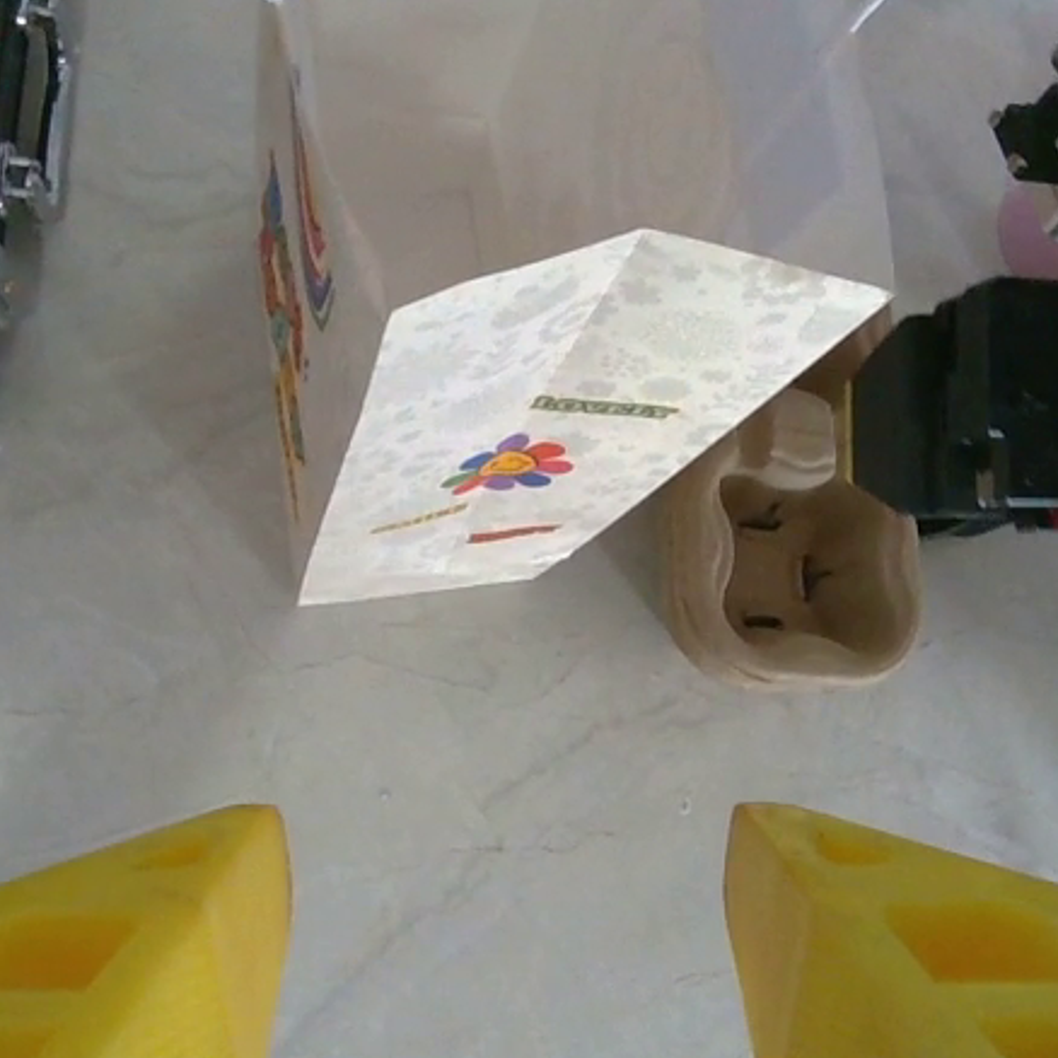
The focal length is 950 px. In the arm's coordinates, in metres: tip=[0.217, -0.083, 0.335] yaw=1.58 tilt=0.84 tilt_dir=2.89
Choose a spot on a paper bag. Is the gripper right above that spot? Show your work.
Paper bag: at (573, 179)
Going straight down, the gripper lands at: (282, 850)
Offset right in the image ~ 0.085 m
Offset up in the image ~ 0.246 m
Image right, in the arm's axes = (cos(yaw), sin(yaw)) = (cos(1.58), sin(1.58)) = (-0.009, 1.000)
Image up, in the arm's axes = (-sin(yaw), cos(yaw)) = (-1.000, -0.009)
Move = offset right * image right + offset up * image up = 0.085 * (-0.009, 1.000) + 0.246 * (-1.000, -0.009) = (-0.247, 0.083) m
Goal = tip + move = (0.217, -0.083) + (-0.247, 0.083) = (-0.030, 0.000) m
Length of the move = sqrt((-0.247)**2 + 0.083**2) = 0.261 m
Lined up (within 0.02 m)? 0.261 >= 0.02, so no
